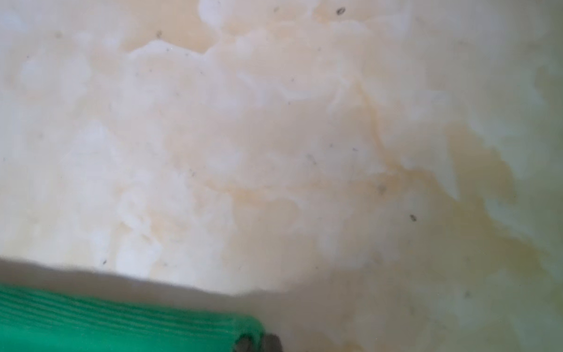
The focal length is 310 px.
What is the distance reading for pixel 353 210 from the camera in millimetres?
103

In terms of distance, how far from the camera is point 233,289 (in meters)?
0.102

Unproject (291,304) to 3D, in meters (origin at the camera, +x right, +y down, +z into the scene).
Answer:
(0.003, 0.039, 0.102)

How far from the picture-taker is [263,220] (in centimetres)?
10.3

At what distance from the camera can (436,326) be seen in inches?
4.03

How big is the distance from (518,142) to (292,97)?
7.0 centimetres

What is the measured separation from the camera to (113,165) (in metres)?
0.103

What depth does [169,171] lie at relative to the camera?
103 millimetres

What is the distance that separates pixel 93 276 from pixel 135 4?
8.8cm

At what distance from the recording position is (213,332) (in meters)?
0.099

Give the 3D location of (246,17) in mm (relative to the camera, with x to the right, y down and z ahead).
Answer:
(-12, -48, 103)

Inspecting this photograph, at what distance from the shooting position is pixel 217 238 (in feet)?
0.336

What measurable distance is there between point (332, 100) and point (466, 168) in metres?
0.046

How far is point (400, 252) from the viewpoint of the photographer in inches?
4.03

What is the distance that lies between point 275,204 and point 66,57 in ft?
0.281

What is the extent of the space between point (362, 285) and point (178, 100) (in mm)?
82

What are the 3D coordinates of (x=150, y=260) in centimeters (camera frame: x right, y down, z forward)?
(-4.5, 2.7, 10.2)

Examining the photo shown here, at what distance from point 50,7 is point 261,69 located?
7.6cm
